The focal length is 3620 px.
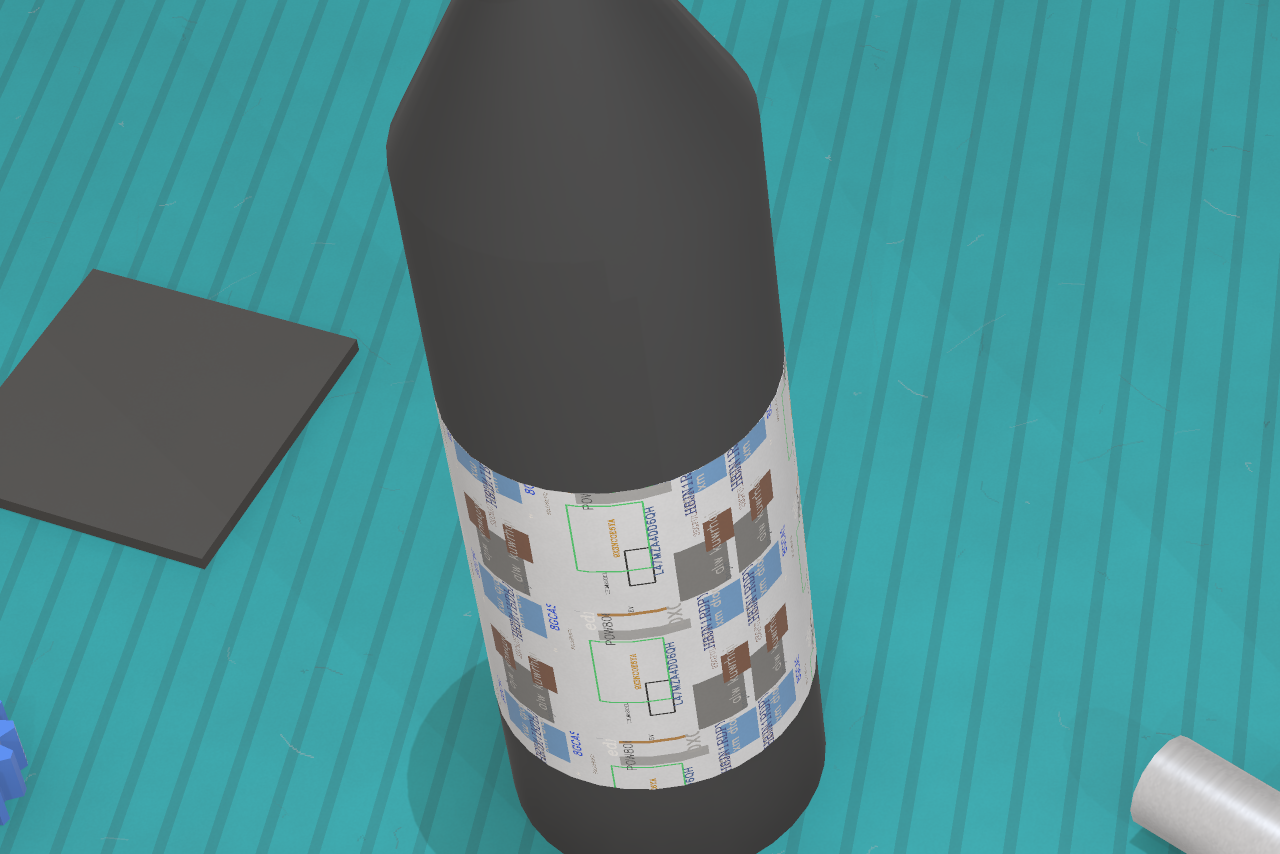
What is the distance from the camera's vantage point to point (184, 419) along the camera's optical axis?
1.119 meters

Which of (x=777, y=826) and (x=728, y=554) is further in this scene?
(x=777, y=826)

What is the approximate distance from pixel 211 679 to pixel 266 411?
10.3 centimetres

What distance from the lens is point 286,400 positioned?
112.0 centimetres

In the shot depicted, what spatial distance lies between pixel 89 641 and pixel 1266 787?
1.137 feet

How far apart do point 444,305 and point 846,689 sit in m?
0.229

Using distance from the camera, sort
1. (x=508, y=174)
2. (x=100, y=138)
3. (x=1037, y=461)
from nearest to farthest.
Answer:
1. (x=508, y=174)
2. (x=1037, y=461)
3. (x=100, y=138)

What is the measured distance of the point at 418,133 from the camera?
0.830 meters

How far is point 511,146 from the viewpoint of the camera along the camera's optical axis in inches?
31.92

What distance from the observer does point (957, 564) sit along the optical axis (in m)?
1.051

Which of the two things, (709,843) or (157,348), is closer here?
(709,843)

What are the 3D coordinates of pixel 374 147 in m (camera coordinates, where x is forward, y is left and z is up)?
(1.205, 0.088, 0.093)

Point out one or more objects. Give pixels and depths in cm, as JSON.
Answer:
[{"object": "tile", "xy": [157, 414], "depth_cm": 112.1}]

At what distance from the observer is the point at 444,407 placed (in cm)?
88.6

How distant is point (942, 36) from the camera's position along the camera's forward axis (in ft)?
3.984

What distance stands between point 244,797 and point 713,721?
154 millimetres

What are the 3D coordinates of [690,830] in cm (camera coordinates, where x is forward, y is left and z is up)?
(96.8, -1.3, -10.8)

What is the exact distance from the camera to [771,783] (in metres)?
0.972
